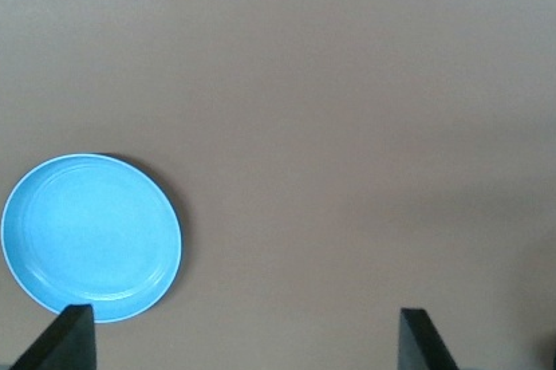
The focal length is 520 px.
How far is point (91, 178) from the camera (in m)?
0.572
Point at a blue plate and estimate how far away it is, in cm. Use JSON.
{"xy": [90, 233], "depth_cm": 58.6}
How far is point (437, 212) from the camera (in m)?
0.583
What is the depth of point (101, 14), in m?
0.539
